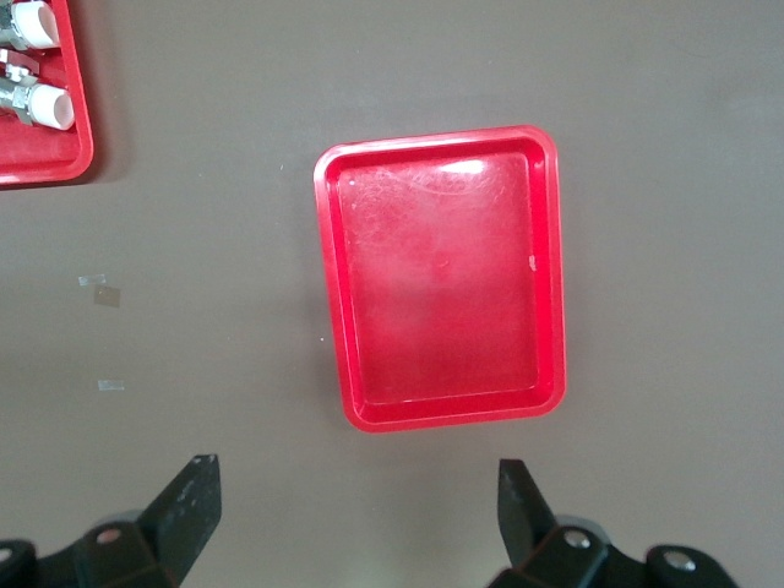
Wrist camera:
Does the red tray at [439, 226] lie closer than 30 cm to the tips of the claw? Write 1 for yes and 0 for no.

0

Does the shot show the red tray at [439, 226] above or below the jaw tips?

above

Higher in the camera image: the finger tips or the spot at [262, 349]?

the spot at [262, 349]

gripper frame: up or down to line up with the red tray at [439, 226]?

up

